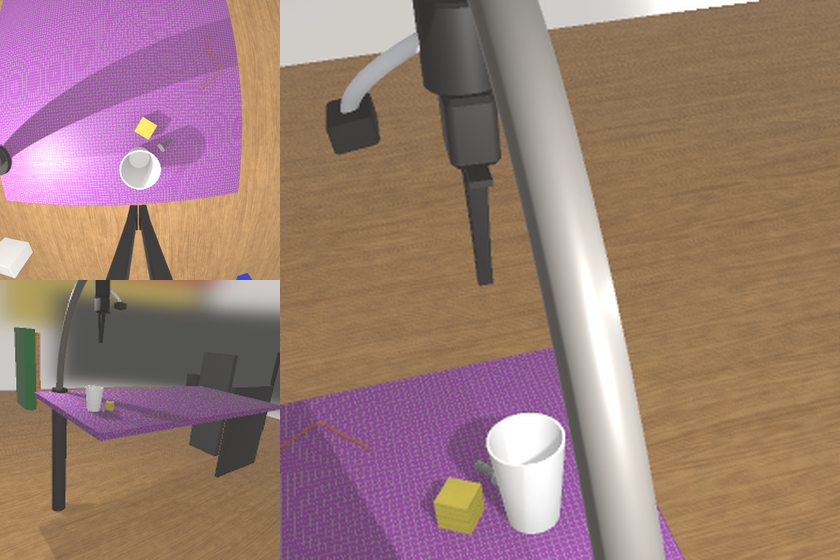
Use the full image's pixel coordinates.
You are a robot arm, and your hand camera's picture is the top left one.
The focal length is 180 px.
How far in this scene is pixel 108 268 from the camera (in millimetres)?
1443

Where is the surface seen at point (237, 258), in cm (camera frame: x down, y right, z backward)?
(124.4, 102.4, -147.5)

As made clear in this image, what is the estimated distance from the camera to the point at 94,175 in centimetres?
47.6

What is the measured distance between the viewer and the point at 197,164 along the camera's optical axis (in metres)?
0.477

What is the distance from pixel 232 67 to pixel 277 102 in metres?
1.245

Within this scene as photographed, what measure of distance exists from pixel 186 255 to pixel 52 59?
1.758 m

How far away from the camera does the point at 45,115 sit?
451 millimetres

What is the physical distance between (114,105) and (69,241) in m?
1.480

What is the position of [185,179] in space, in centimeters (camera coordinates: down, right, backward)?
(10.7, 12.4, -48.2)

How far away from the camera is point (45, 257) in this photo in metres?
1.425

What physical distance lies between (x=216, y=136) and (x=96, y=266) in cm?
167.0

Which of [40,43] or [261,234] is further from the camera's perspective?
[261,234]

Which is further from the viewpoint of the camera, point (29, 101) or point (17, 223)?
point (17, 223)

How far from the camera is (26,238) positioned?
4.571ft

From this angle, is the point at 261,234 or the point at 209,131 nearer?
the point at 209,131

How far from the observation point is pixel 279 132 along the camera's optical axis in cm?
130.1

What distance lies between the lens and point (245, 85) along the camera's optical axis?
1.243 metres

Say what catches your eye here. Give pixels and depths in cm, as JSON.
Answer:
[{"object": "cup", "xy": [140, 169], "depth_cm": 46.5}, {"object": "bolt", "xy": [164, 145], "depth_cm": 45.3}, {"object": "cube", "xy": [145, 128], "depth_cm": 42.3}]
